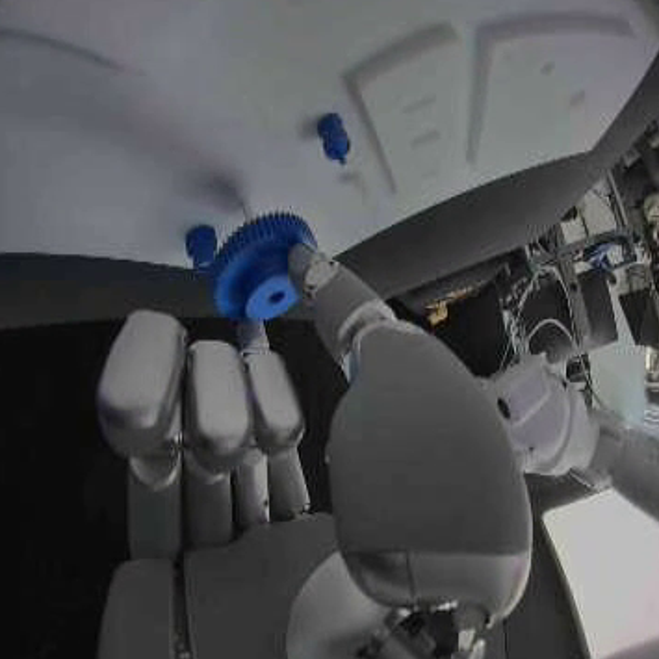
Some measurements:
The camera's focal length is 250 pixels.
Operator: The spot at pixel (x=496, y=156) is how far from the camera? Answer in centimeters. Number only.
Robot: 16.7
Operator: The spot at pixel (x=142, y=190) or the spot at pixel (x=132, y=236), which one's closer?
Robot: spot at pixel (x=142, y=190)
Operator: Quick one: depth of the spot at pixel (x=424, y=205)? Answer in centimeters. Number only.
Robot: 22.7
